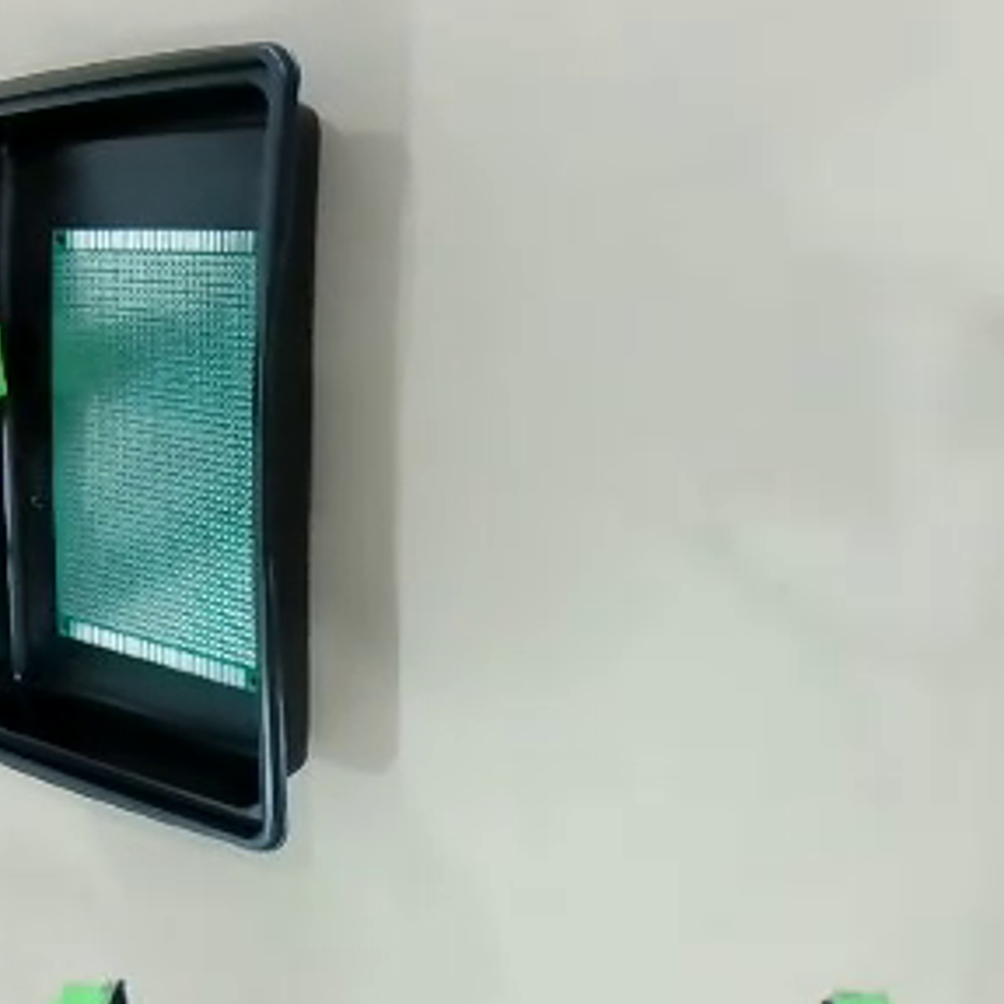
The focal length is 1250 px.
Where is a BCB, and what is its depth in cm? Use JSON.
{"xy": [159, 446], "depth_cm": 32.5}
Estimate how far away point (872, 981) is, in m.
0.259
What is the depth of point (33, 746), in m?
0.336
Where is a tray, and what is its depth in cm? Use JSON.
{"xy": [113, 106], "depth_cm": 28.4}
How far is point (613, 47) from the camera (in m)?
0.234
